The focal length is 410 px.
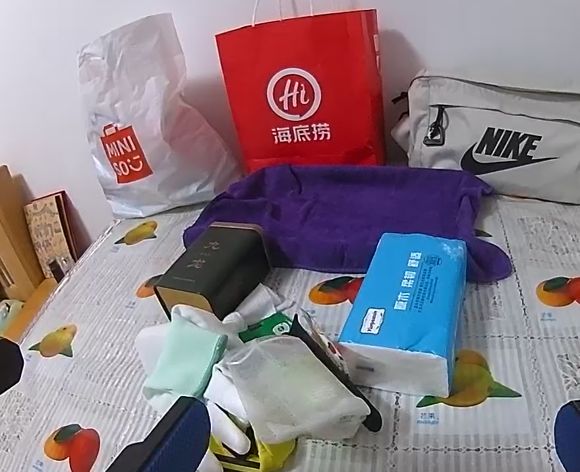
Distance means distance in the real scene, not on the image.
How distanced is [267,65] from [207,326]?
0.41 metres

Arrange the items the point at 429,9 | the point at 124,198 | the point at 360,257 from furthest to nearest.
the point at 124,198
the point at 429,9
the point at 360,257

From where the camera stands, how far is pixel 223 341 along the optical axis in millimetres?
331

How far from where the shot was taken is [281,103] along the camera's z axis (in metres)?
0.61

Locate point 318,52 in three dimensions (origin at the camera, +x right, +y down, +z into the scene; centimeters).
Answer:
(3.0, -26.7, 54.9)

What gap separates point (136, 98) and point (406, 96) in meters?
0.45

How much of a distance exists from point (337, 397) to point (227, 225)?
27.1 cm

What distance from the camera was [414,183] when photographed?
1.898 ft

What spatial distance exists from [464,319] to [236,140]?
535 mm

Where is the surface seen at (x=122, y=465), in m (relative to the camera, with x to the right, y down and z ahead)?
(-0.041, 0.049, 0.076)

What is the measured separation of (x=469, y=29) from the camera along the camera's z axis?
0.59 meters

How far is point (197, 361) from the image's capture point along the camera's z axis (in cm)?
32.8

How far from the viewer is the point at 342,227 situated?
53.8cm

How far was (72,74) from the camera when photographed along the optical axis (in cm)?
77.8

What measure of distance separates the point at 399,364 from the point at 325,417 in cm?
7.6

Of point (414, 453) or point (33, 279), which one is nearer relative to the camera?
point (414, 453)

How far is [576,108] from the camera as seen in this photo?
0.46 m

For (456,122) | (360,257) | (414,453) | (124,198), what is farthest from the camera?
(124,198)

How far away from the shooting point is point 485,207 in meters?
0.52

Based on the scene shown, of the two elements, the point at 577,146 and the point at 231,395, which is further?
the point at 577,146

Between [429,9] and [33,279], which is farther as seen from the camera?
[33,279]

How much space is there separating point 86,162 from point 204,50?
0.41 m

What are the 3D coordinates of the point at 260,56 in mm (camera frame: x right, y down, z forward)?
(-56, -272, 577)
